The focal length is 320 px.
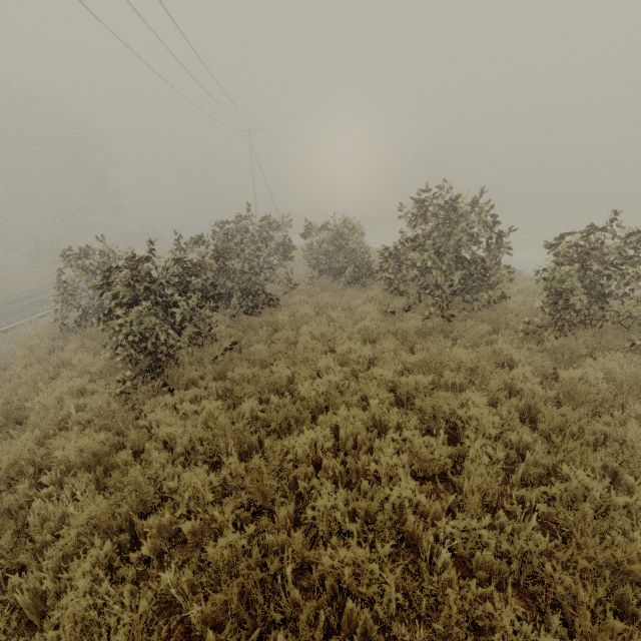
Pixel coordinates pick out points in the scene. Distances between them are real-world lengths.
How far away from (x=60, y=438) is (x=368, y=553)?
5570 millimetres

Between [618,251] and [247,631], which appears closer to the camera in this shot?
[247,631]

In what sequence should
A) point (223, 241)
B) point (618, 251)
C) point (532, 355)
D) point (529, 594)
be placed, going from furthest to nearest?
point (223, 241)
point (618, 251)
point (532, 355)
point (529, 594)

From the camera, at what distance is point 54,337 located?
443 inches

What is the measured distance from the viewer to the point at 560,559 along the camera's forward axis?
289cm

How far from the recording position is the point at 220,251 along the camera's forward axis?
10.3 metres

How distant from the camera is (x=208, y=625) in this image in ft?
9.80

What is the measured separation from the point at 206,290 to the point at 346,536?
6.19 m

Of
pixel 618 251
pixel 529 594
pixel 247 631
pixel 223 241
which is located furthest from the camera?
pixel 223 241

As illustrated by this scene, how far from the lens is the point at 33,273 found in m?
27.6

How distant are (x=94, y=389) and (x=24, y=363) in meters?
3.30

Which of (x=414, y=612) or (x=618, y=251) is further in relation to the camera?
(x=618, y=251)

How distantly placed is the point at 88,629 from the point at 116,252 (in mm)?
9780

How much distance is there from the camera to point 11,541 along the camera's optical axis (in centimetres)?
361

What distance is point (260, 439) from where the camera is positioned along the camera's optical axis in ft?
17.9

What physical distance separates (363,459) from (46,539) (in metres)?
3.90

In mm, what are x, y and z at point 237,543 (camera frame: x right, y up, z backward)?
(-845, -2279, -3277)

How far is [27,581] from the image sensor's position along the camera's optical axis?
3.14 metres

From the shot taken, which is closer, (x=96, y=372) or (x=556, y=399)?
(x=556, y=399)

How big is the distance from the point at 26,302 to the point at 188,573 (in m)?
18.8

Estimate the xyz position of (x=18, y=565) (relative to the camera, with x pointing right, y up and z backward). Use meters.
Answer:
(-3.43, -2.78, -3.64)

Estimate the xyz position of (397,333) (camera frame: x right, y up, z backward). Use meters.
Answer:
(1.99, -0.33, -8.34)

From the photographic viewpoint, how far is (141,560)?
12.0 ft
